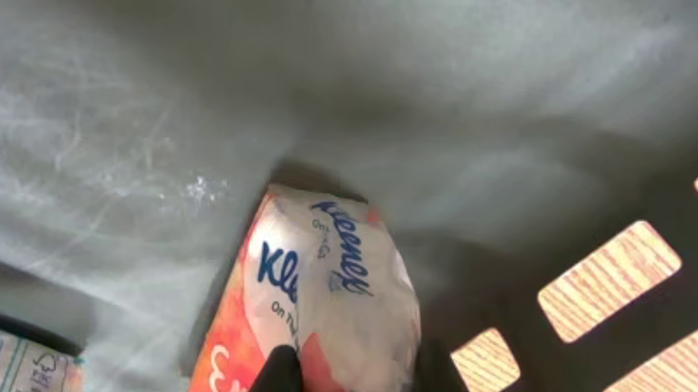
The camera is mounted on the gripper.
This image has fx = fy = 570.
Q1. From the point at column 236, row 60, how far is the point at column 414, row 232?
Options: 3 cm | 6 cm
A1. 6 cm

Q2. What depth would a depth sensor at the camera report for the point at column 248, row 225?
Options: 4 cm | 12 cm | 8 cm | 6 cm
A2. 12 cm

Q3. The point at column 323, row 358 closer than 20 cm to the lens?
Options: No | Yes
A3. Yes

Q4. Is the point at column 313, row 331 more in the foreground than the point at column 459, row 222?
Options: No | Yes
A4. Yes

Q5. Find which of the point at column 236, row 60 and the point at column 414, row 232 lies farther from the camera.
Options: the point at column 236, row 60 | the point at column 414, row 232
A5. the point at column 414, row 232

Q6. What depth would a depth sensor at the camera report for the point at column 683, row 49?
Options: 5 cm | 11 cm
A6. 11 cm

